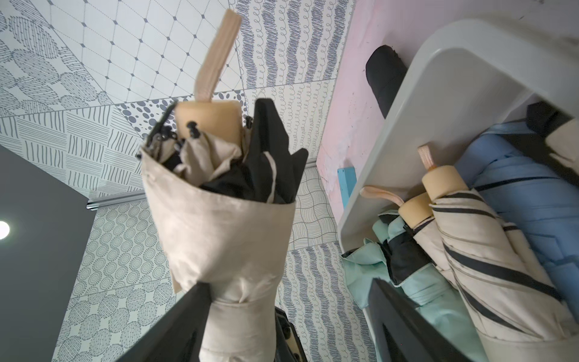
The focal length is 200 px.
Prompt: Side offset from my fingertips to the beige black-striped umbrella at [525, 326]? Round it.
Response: Right 0.14 m.

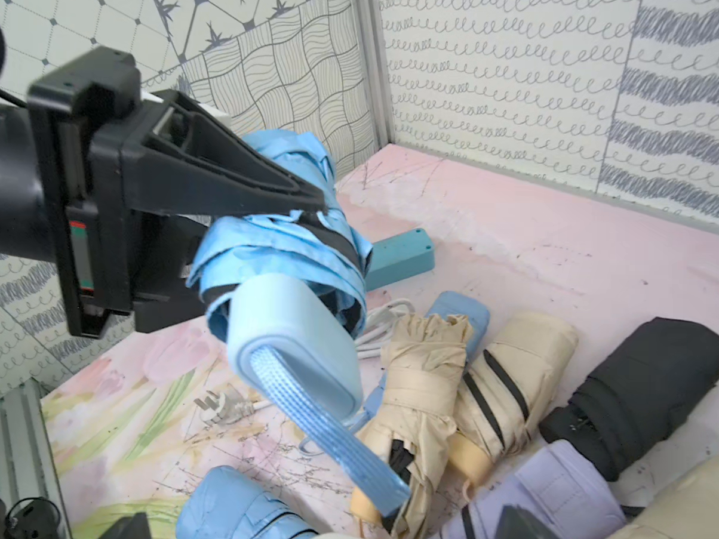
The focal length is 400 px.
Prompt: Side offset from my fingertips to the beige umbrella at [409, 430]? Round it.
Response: Right 0.07 m.

